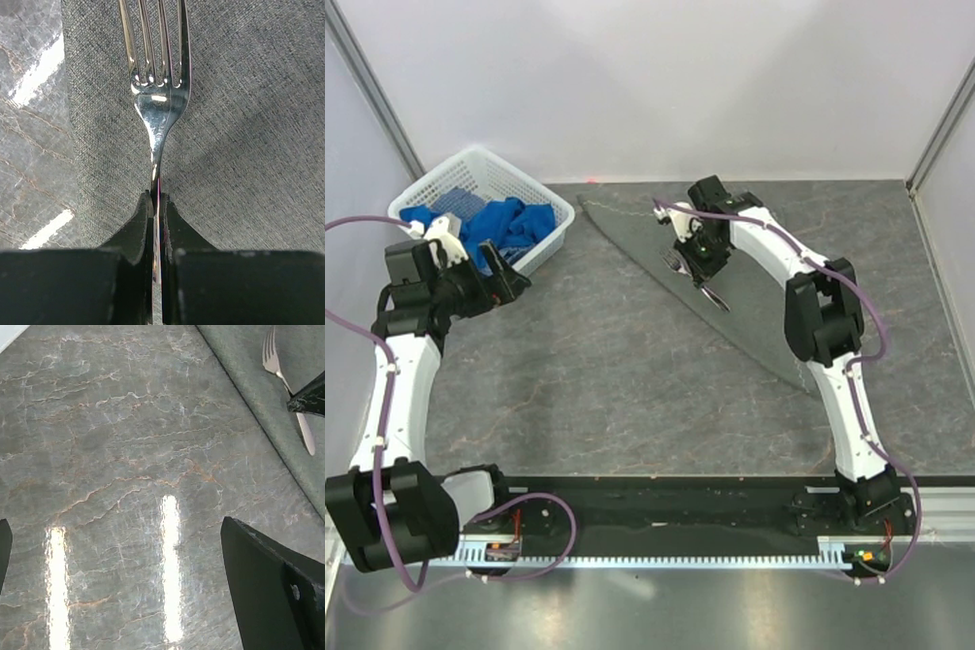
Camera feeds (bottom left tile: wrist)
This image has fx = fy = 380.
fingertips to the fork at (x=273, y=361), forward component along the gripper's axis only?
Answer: 33 cm
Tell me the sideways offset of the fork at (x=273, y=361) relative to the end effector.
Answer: 19 cm to the right
